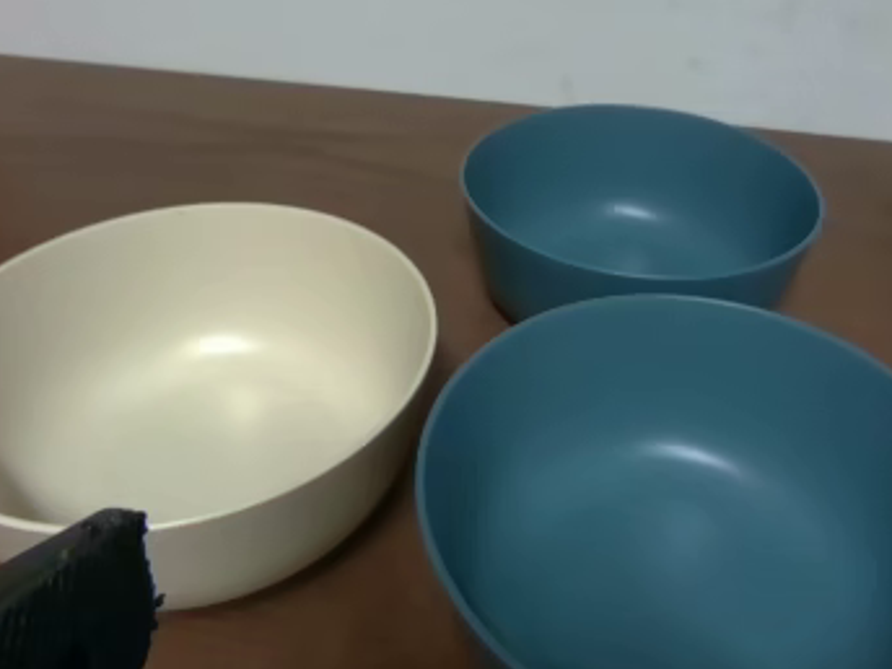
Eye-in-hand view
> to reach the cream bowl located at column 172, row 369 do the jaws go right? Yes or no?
no
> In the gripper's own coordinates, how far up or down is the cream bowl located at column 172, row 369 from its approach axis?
You'd move 128 millimeters down.
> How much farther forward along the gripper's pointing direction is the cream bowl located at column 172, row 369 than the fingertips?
Around 223 millimeters forward.
